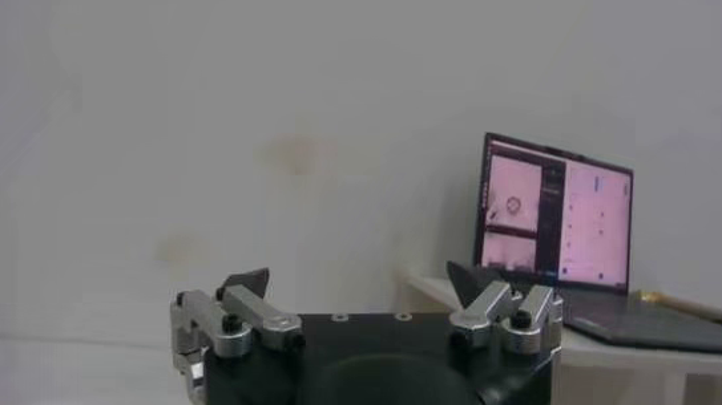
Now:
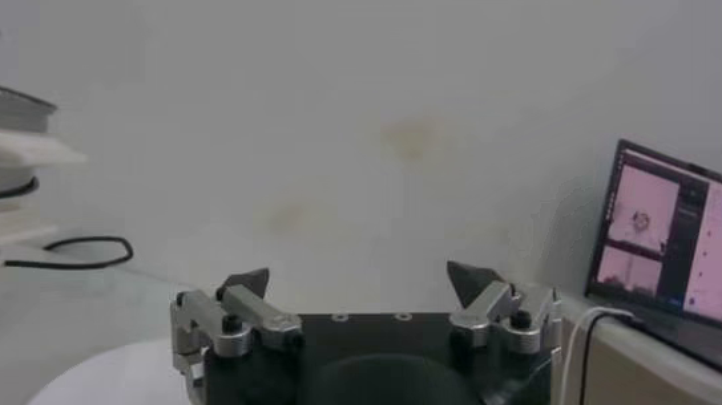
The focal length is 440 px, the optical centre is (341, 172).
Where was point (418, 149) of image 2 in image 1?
[300, 163]
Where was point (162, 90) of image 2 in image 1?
[11, 132]
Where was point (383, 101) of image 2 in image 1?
[259, 119]
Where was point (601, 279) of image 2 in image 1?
[485, 263]
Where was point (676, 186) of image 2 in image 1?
[538, 169]
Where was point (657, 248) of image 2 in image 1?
[530, 228]
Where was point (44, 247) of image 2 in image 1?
out of view
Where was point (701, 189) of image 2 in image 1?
[559, 168]
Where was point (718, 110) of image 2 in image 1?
[566, 97]
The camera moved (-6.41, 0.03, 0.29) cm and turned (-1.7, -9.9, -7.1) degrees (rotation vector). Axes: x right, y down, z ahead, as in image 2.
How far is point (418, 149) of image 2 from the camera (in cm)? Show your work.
Same point in image 1: (300, 163)
Lens distortion: small
Without the rotation = (300, 163) rotated by (1.7, 9.9, 7.1) degrees = (378, 150)
Disparity in x = 378 - 418 = -40 px
Pixels from centre = 378 - 341 = 37 px
Depth = (focal length * move right - pixels from centre * move ahead) / disparity = (440 * (-6.41) - 37 * 0.29) / (-40) = (-2820.4 - 10.73) / (-40) = -2831.13 / (-40) = 70.8 cm
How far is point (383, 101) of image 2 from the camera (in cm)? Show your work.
Same point in image 1: (259, 119)
Lens distortion: small
Without the rotation = (259, 119) rotated by (1.7, 9.9, 7.1) degrees = (343, 102)
Disparity in x = 343 - 383 = -40 px
Pixels from centre = 343 - 341 = 2 px
Depth = (focal length * move right - pixels from centre * move ahead) / disparity = (440 * (-6.41) - 2 * 0.29) / (-40) = (-2820.4 - 0.58) / (-40) = -2820.98 / (-40) = 70.5 cm
